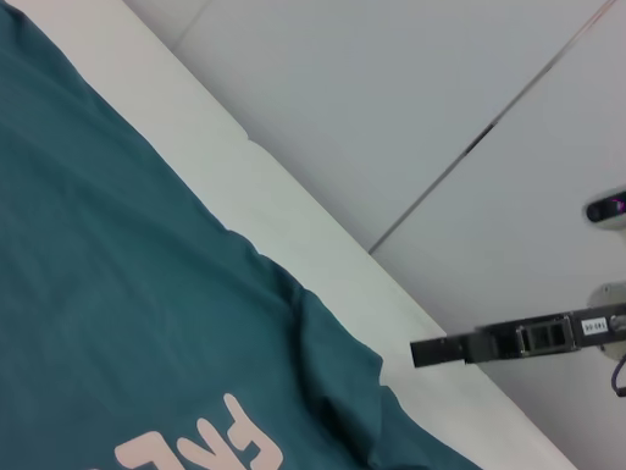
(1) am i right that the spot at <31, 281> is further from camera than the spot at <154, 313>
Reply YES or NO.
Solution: NO
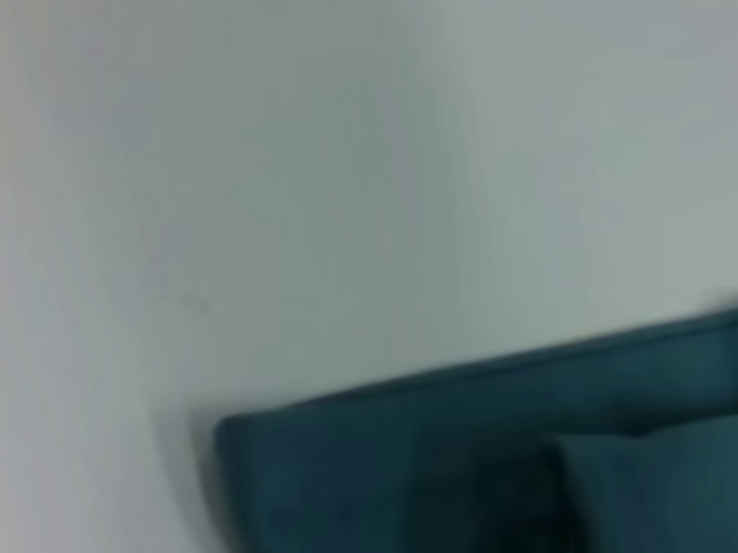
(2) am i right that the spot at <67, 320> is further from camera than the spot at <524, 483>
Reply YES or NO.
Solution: NO
